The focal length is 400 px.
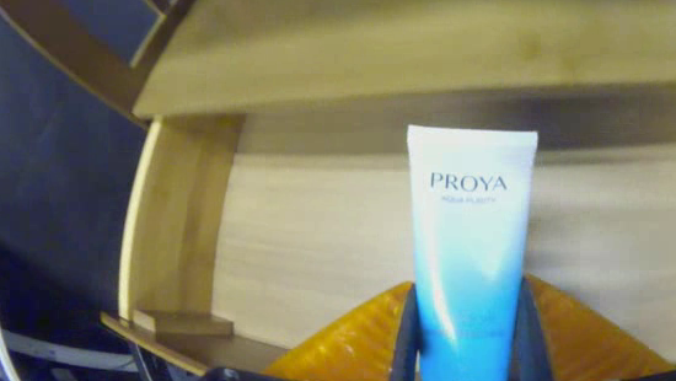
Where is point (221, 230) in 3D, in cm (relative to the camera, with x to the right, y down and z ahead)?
(-11.5, 4.7, 37.3)

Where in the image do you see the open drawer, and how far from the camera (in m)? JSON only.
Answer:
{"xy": [659, 247], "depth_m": 0.196}

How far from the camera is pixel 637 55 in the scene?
0.518ft

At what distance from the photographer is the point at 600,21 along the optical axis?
0.573ft

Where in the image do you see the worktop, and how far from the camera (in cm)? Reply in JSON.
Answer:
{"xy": [487, 14], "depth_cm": 21.3}

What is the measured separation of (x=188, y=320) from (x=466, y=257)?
0.917ft

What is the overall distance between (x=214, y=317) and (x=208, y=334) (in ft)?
0.128

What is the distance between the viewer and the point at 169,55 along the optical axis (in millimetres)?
343

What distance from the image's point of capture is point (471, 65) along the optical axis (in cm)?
20.5

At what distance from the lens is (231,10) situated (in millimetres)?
333

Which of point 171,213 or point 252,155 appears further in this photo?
point 252,155

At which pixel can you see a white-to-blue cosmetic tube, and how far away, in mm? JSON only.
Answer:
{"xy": [470, 272], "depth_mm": 117}

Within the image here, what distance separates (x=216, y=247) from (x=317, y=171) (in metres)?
0.138

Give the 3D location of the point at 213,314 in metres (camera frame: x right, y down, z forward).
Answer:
(-0.128, 0.135, 0.348)

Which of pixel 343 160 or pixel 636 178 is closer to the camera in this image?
pixel 636 178

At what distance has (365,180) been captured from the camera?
311 millimetres

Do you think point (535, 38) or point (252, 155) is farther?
point (252, 155)

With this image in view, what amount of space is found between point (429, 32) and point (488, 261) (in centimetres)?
18.0

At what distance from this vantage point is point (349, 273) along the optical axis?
0.297 meters

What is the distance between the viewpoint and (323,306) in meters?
0.300
